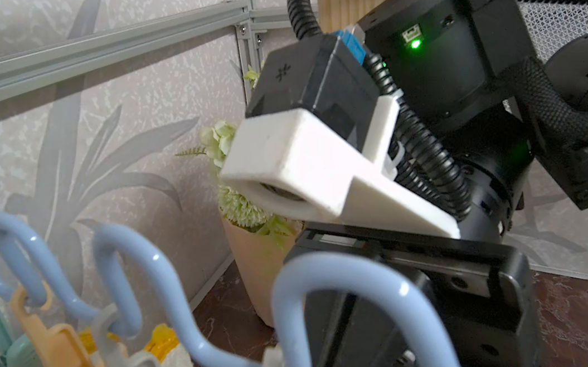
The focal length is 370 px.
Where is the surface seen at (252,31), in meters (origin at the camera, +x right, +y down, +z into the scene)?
(-0.076, -0.251, 0.675)

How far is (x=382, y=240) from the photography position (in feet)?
0.52

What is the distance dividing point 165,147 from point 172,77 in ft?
0.32

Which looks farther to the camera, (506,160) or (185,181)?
(185,181)

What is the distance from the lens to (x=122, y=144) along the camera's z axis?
1.618 ft

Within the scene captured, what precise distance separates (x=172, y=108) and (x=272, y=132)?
1.650 feet

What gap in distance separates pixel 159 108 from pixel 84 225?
18.8cm

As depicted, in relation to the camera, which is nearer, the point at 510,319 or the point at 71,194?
the point at 510,319

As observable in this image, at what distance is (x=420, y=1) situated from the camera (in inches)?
6.53

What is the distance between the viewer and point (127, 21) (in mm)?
483

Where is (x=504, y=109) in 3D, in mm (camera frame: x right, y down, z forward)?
(109, -36, 200)

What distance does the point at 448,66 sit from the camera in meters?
0.17

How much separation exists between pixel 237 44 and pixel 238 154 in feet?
2.04

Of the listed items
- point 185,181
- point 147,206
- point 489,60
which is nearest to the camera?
point 489,60

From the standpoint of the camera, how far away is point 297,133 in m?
0.10

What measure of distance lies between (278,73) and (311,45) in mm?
13

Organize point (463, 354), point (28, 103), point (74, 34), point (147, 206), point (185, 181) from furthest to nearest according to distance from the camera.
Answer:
point (185, 181)
point (147, 206)
point (74, 34)
point (28, 103)
point (463, 354)

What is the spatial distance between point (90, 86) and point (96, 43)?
0.06m

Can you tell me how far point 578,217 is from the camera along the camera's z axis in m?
0.61

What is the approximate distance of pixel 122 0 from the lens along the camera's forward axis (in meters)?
0.47

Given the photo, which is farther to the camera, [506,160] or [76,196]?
[76,196]

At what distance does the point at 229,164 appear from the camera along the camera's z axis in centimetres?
11.5

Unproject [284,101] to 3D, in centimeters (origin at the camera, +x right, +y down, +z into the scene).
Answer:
(-0.3, -2.2, 11.0)
